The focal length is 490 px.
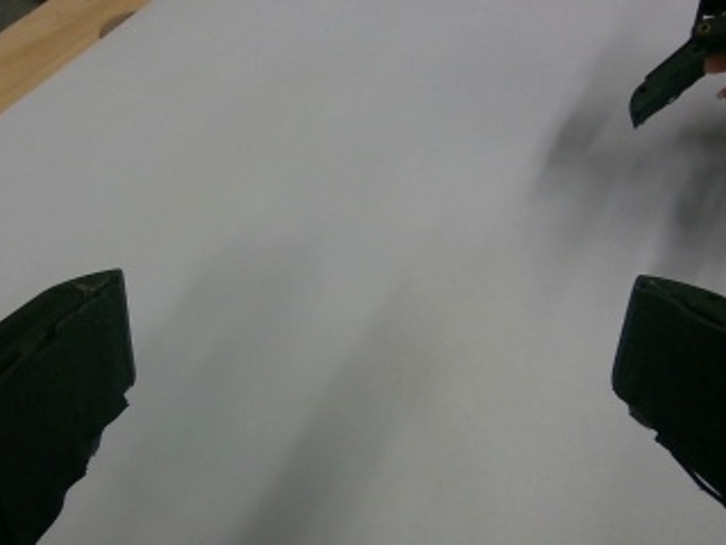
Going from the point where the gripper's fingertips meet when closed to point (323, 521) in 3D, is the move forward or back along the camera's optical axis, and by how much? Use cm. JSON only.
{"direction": "forward", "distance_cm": 9.1}

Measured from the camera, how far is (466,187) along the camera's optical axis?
29.8 cm

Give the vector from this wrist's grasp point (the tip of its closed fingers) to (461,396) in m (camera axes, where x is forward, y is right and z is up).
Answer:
(0.123, 0.045, -0.051)

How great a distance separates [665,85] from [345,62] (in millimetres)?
192

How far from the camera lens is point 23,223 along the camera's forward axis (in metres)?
0.260

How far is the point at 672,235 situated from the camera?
0.972ft

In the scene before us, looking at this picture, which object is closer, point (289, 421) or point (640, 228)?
point (289, 421)

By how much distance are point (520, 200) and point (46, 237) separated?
0.885ft

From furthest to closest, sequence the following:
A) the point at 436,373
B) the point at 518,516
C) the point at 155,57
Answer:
the point at 155,57
the point at 436,373
the point at 518,516

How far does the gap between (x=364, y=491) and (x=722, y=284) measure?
22.6cm

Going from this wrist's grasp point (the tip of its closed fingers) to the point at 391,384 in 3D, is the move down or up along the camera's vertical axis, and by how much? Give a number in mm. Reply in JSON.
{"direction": "down", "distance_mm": 46}

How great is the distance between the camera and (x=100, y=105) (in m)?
0.307

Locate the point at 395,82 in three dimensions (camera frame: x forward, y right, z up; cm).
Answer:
(33.7, 2.2, 12.9)

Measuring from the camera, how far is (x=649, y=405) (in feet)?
0.279

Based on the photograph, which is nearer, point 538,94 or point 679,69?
point 679,69

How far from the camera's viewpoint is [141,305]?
24.3cm

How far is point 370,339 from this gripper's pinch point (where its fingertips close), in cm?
13.4

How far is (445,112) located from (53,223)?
0.815 ft

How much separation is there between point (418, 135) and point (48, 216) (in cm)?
22.5

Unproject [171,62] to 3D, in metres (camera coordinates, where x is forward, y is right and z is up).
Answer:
(0.331, -0.133, 0.145)

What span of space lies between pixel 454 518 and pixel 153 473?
131mm

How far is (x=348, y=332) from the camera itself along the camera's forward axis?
0.246 meters

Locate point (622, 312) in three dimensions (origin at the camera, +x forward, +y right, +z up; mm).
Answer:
(268, 135, -21)

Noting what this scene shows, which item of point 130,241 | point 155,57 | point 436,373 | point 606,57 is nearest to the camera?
point 436,373

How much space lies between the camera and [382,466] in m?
0.217

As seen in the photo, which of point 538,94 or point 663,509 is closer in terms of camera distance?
point 663,509

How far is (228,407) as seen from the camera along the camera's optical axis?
22.3 cm
